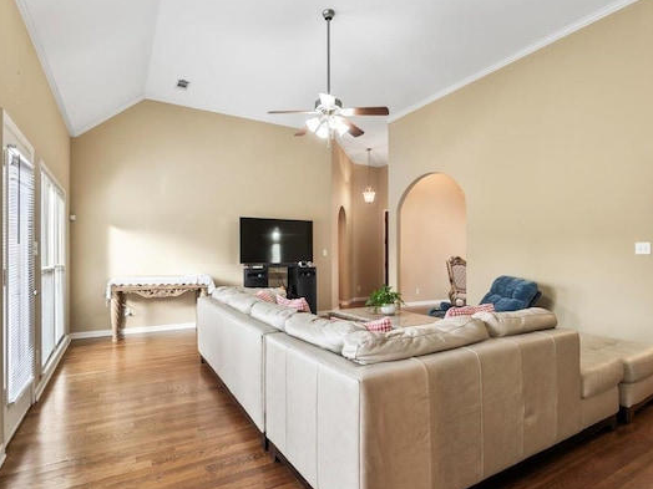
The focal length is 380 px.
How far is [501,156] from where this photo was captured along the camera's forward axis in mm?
4809

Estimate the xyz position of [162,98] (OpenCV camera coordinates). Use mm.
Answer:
(-2572, -2283, 5946)

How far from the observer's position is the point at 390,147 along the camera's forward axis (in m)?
6.59

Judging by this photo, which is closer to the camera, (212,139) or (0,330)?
(0,330)

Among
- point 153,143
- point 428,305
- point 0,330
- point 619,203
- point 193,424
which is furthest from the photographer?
point 428,305

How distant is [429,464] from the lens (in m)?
1.60

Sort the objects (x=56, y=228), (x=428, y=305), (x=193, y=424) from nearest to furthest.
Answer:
(x=193, y=424), (x=56, y=228), (x=428, y=305)

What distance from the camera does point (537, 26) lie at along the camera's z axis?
13.3 feet

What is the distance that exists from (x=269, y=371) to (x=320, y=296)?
5111mm

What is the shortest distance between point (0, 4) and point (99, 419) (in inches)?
111

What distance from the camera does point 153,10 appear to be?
3742mm

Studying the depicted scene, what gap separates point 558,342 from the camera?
7.07 feet

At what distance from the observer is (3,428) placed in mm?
2265

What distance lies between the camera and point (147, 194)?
5856 mm

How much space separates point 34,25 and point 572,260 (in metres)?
5.44

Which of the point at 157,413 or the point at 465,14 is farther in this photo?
the point at 465,14

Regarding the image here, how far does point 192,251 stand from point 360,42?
3955 mm

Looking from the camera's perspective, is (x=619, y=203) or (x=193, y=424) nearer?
(x=193, y=424)

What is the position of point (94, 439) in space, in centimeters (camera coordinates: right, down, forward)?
(-154, 130, 246)

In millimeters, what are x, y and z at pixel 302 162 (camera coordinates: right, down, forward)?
(-461, -1553, 7171)

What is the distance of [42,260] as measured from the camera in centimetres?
370

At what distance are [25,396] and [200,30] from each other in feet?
12.6

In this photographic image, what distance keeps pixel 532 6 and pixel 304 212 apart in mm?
4541
